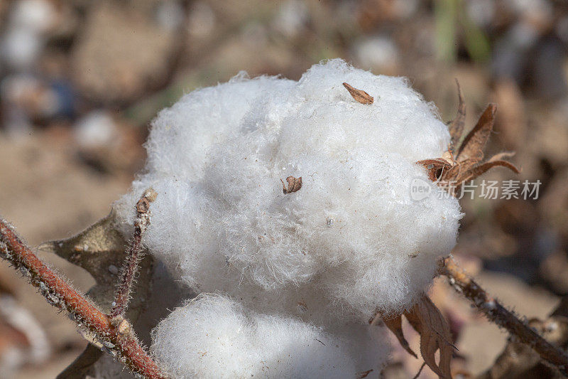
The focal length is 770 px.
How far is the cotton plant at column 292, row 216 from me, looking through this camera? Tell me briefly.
Around 0.144m.

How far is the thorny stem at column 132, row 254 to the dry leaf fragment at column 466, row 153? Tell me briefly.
It comes to 0.075m.

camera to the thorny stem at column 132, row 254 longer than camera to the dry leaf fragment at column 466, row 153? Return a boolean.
False

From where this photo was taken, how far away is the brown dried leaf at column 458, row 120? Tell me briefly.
Somewhere near 0.171m.

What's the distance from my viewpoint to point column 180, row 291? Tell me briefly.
Roughly 0.167m from the viewpoint.

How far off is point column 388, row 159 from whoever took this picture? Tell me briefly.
Around 0.146m.

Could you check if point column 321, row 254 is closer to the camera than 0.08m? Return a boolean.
False

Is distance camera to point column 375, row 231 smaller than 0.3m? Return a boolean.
True

